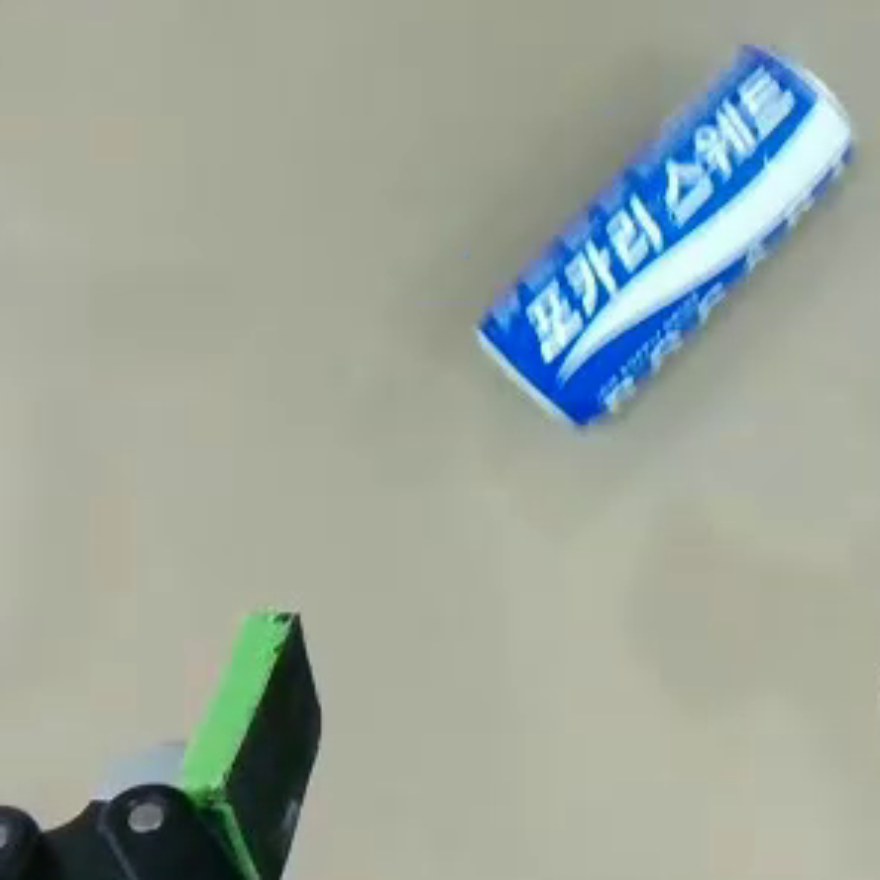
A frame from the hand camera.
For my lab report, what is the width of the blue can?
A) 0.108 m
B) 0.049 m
B)
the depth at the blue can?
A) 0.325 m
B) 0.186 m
A)
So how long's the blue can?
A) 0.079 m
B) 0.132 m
B)
